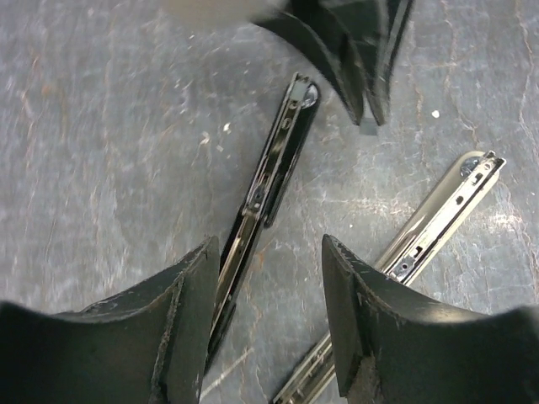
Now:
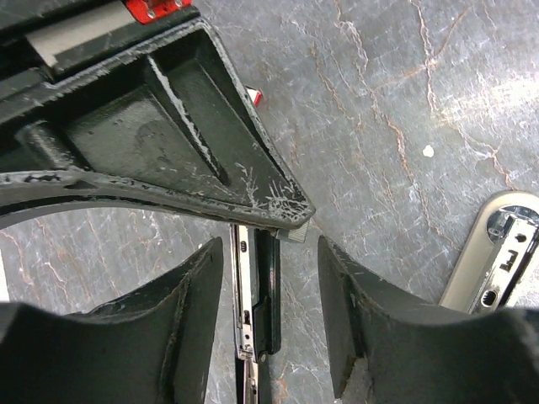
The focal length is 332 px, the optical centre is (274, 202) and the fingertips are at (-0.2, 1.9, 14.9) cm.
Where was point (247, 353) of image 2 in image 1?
[252, 210]
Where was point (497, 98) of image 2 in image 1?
[483, 98]
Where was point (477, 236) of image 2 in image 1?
[452, 173]
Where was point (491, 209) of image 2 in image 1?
[464, 158]
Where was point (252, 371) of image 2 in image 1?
[249, 228]
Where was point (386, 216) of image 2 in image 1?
[395, 146]
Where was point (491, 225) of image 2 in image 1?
[463, 166]
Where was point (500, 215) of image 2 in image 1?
[470, 160]
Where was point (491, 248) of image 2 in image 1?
[460, 179]
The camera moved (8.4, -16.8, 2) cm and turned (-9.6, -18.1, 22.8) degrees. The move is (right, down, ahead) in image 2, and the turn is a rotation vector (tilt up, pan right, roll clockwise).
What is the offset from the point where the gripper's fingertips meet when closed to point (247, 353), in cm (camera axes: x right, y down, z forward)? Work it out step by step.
In image 1: (252, 210)
Lens distortion: small
Without the rotation = (252, 210) rotated by (9.6, 18.1, -22.8) degrees = (350, 141)
Parallax in y = 141 - 353 = -212 px
Pixels from centre = 141 - 202 = -61 px
Depth = (focal length × move down - pixels from centre × move ahead) / parallax = (332 × (-16.8) - (-61) × 2) / (-212) = (-5577.6 - (-122)) / (-212) = -5455.6 / (-212) = 25.7 cm
Right of the camera = (x - centre x) × depth / focal length = (247 - 274) × 25.7 / 332 = -2.1 cm
Down from the camera = (y - centre y) × depth / focal length = (353 - 202) × 25.7 / 332 = 11.7 cm
Offset = (right, down, depth) - fingertips = (-2.1, 11.7, 25.7) - (-0.2, 1.9, 14.9) = (-1.9, 9.8, 10.8) cm
If I closed now, would that point be between the fingertips? no
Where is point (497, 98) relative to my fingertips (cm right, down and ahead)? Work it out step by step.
In image 1: (483, 98)
Lens distortion: small
Without the rotation = (483, 98) rotated by (9.6, 18.1, -22.8) degrees = (604, -145)
Parallax in y = -145 - 98 = -243 px
Pixels from centre = -145 - 202 = -347 px
Depth = (focal length × move down - pixels from centre × move ahead) / parallax = (332 × (-16.8) - (-347) × 2) / (-243) = (-5577.6 - (-694)) / (-243) = -4883.6 / (-243) = 20.1 cm
Right of the camera ≈ 13.7 cm
Down from the camera ≈ -6.4 cm
Offset = (right, down, depth) - fingertips = (13.7, -6.4, 20.1) - (-0.2, 1.9, 14.9) = (13.9, -8.3, 5.2) cm
If I closed now, would that point be between the fingertips? no
